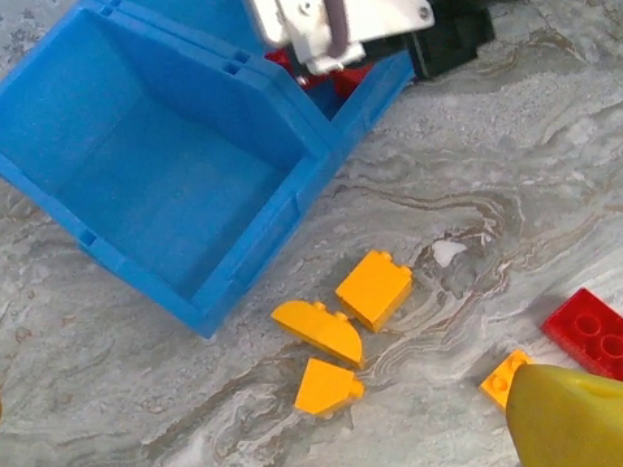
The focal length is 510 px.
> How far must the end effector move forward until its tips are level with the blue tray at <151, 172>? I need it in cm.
around 35.4 cm
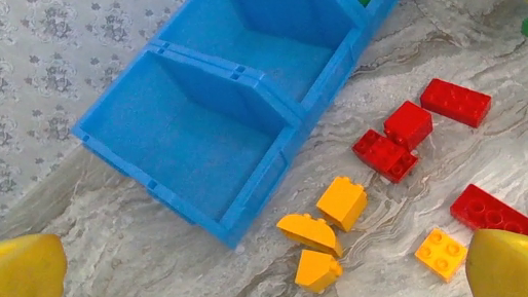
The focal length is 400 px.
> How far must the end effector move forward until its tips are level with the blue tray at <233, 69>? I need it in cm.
around 35.0 cm
